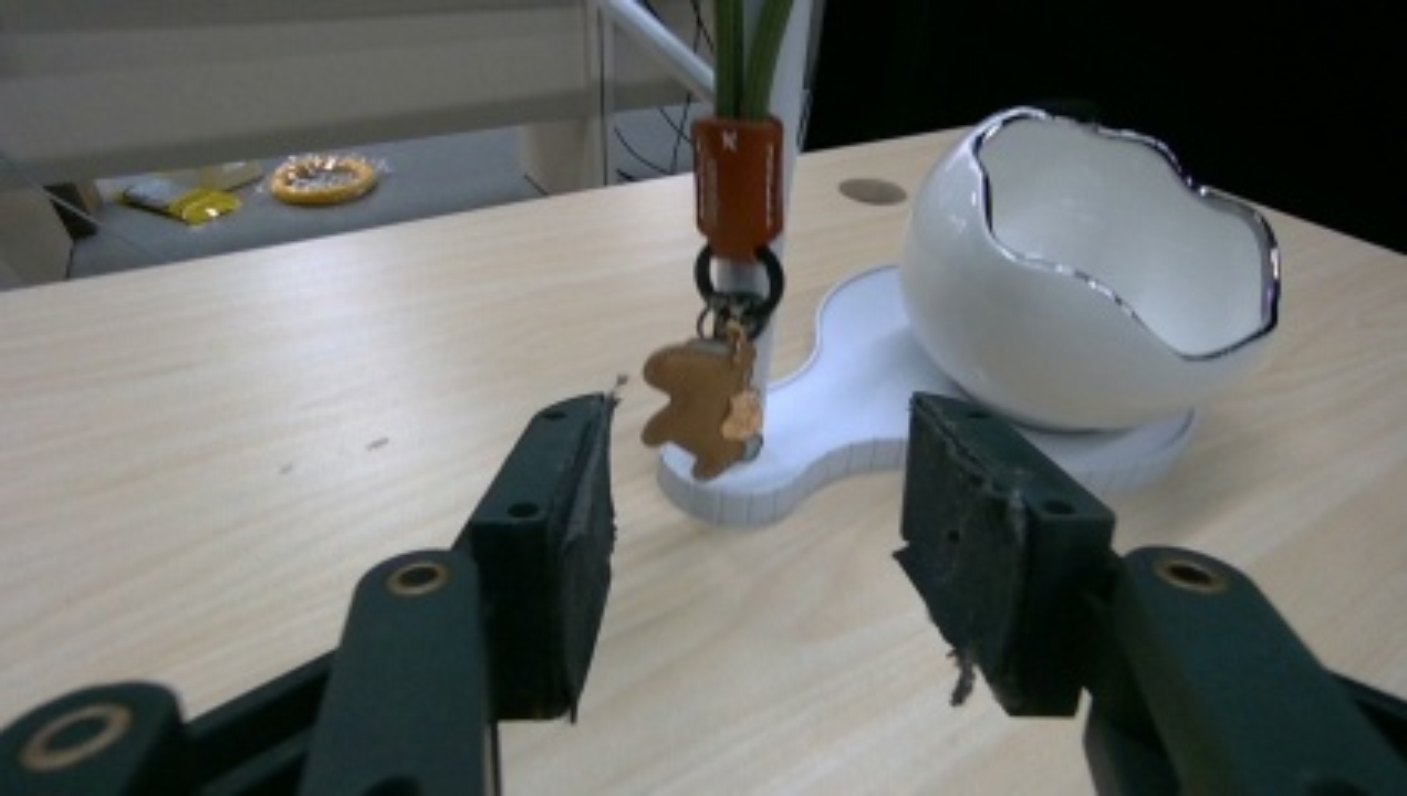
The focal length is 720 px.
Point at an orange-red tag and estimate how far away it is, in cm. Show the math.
Pixel: (735, 140)
Endpoints: (738, 121), (738, 260)
Size in the image = 260 - 121 = 139 px
Real size: about 3.7 cm
Depth = focal length * real size / size in the image = 720 * 3.7 / 139 = 19.2 cm
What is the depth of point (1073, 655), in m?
0.076
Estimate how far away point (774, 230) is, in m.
0.199
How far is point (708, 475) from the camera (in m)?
0.247
